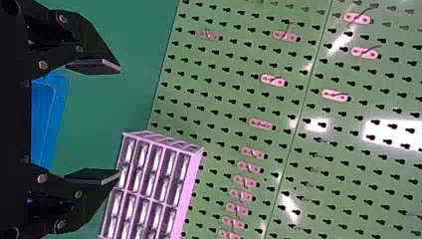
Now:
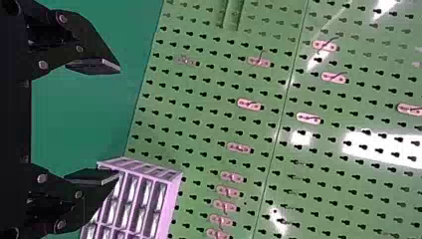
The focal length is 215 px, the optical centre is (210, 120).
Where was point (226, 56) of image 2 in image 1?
[250, 30]
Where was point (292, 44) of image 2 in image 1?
[320, 17]
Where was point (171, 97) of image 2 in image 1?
[193, 72]
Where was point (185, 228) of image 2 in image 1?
[205, 201]
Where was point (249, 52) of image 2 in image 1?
[274, 26]
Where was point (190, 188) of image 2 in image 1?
[211, 163]
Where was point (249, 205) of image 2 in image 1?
[269, 181]
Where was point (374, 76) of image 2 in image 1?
[411, 51]
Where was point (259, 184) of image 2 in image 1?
[280, 161]
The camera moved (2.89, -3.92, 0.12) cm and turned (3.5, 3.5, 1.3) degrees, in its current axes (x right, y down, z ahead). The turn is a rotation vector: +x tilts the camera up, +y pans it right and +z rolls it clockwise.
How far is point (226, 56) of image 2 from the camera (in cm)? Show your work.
In image 1: (250, 30)
Lens distortion: small
Without the rotation = (250, 30) rotated by (-3.5, -3.5, -1.3) degrees = (234, 45)
Shift in y = 45 - 56 = -11 px
Pixels from centre = 45 - 120 = -75 px
Depth = (focal length * move down - pixels from centre * move ahead) / shift = (215 * (-3.92) - (-75) * 0.12) / (-11) = (-842.8 - (-9)) / (-11) = -833.8 / (-11) = 75.8 cm
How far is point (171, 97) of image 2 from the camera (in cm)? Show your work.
In image 1: (193, 72)
Lens distortion: small
Without the rotation = (193, 72) rotated by (-3.5, -3.5, -1.3) degrees = (179, 86)
Shift in y = 86 - 97 = -11 px
Pixels from centre = 86 - 120 = -34 px
Depth = (focal length * move down - pixels from centre * move ahead) / shift = (215 * (-3.92) - (-34) * 0.12) / (-11) = (-842.8 - (-4.08)) / (-11) = -838.72 / (-11) = 76.2 cm
